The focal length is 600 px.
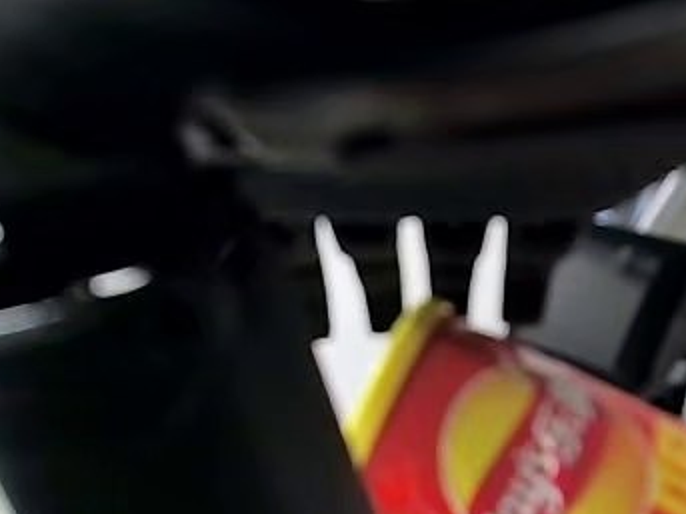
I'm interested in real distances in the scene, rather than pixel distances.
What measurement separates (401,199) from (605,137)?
0.069 ft

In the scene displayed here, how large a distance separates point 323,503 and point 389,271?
0.075m

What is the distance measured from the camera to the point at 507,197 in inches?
2.51

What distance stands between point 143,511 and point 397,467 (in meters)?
0.069

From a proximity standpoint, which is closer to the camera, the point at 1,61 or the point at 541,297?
the point at 1,61

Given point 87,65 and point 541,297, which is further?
point 541,297

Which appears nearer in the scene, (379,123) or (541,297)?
(379,123)

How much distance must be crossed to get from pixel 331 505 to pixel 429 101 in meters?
0.041

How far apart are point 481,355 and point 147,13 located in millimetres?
90

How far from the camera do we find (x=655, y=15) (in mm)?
46

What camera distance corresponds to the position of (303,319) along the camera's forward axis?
0.212 feet

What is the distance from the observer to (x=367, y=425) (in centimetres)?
12.0

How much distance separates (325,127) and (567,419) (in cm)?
8.0

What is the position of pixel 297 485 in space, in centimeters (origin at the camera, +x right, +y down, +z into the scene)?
(-0.5, 2.3, 6.0)

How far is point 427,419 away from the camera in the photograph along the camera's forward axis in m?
0.115

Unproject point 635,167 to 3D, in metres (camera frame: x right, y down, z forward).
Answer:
(0.029, -0.009, 0.059)

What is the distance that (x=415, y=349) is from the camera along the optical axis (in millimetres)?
123

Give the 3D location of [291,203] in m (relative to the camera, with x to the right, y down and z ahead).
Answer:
(-0.005, -0.005, 0.065)

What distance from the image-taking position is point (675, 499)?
0.321 ft

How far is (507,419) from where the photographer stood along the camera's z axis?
11.0 centimetres

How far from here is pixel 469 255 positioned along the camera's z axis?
0.120 metres
